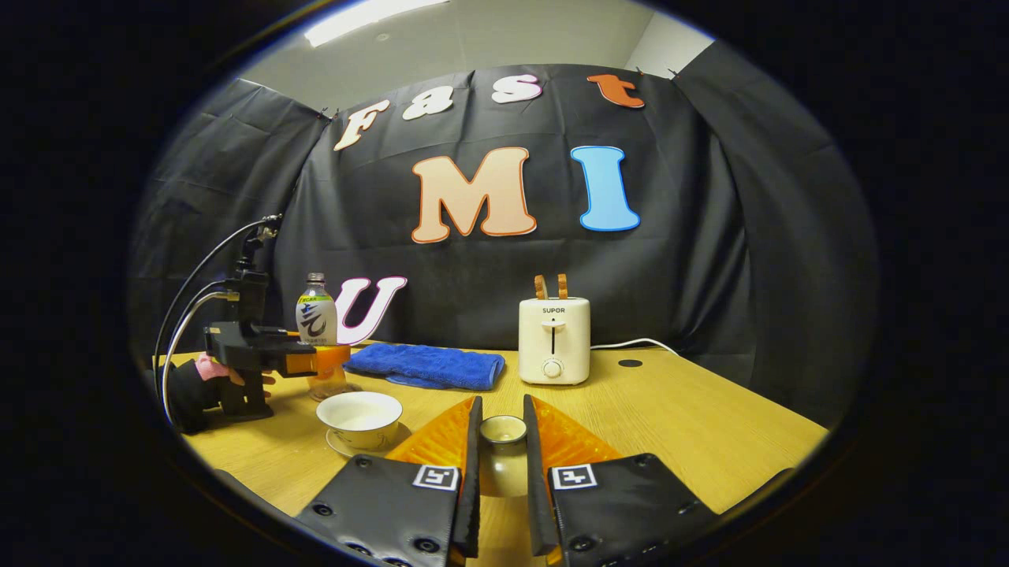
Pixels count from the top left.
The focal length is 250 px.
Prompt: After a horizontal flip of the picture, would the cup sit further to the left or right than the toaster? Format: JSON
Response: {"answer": "right"}

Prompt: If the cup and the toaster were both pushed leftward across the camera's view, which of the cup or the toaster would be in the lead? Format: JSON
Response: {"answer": "the cup"}

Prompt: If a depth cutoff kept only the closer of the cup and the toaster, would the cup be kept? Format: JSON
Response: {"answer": "yes"}

